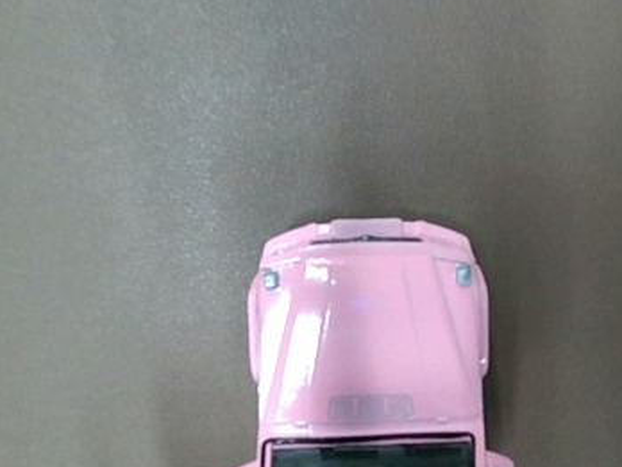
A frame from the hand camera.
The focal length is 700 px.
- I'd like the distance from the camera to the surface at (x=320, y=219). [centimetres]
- 16.3 centimetres.
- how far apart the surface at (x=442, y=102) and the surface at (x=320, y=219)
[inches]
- ~1.5 inches
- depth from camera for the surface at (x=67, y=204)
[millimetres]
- Looks like 170 millimetres.
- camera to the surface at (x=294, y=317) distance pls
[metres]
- The surface at (x=294, y=317) sits about 0.136 metres away.
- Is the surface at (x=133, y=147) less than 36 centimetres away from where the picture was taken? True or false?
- true
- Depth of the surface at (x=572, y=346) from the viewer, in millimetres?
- Roughly 158 millimetres.
